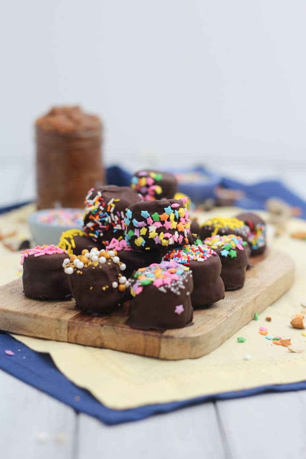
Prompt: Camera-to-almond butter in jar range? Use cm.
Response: 92.4 centimeters.

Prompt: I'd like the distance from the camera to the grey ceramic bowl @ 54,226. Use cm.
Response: 76.7 centimeters.

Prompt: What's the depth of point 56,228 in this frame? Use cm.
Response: 76.7 centimeters.

